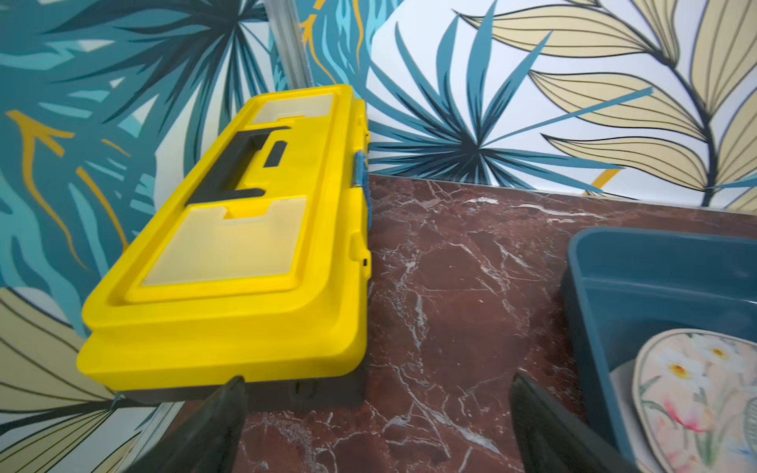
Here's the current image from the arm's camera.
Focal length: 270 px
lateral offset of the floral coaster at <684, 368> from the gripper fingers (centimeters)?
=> right by 27.0
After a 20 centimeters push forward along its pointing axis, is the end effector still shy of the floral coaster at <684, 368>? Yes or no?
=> no
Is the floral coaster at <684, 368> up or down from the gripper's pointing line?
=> down
